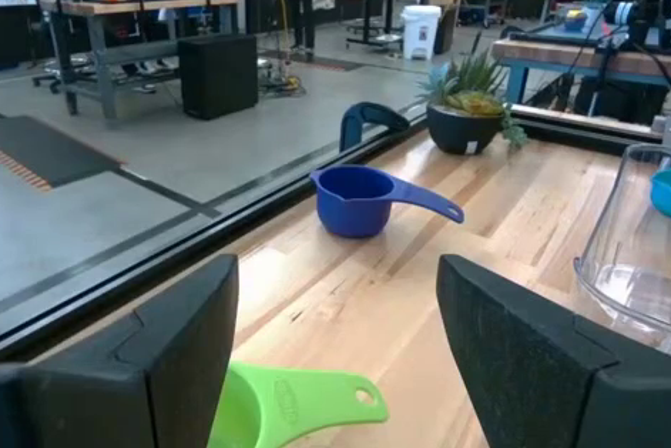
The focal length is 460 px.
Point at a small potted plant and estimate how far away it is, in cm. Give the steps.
Pixel: (467, 114)
Edge pixels: (454, 63), (482, 149)
Size in pixels = √((482 − 454)² + (149 − 63)²) = 90 px
Real size ≈ 12.6 cm
Distance from the camera = focal length × real size / size in pixels = 460 × 12.6 / 90 = 64.4 cm
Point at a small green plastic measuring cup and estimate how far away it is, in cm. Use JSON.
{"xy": [281, 404], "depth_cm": 21.3}
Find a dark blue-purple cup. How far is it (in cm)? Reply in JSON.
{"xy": [342, 180], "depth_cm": 46.8}
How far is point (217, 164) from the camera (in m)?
2.909
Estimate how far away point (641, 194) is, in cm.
52.5
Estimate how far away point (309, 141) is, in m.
3.307
